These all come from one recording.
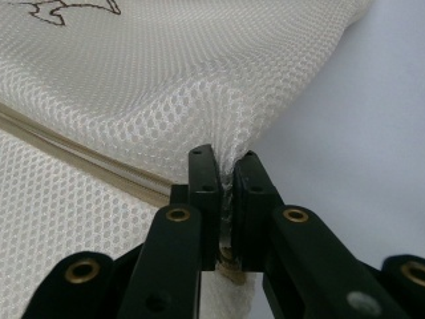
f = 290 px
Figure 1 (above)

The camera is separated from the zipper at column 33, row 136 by 16.1 cm.
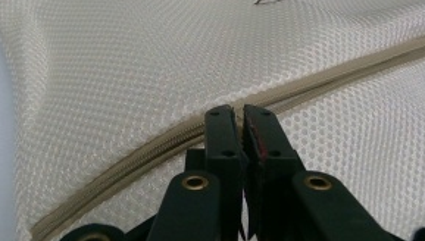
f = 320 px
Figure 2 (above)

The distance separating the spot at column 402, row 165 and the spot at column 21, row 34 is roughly 25.0 cm.
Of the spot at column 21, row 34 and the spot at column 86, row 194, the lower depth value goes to the spot at column 86, row 194.
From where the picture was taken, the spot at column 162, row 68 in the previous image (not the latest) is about 18.4 cm away.
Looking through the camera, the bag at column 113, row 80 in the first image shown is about 17.3 cm away.
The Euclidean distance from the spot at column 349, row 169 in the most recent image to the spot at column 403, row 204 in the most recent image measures 4.0 cm.
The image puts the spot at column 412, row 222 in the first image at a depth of 16.7 cm.
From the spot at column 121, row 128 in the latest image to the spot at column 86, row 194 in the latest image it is 3.2 cm.
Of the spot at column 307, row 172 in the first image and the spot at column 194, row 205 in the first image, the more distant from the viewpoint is the spot at column 307, row 172 in the first image.
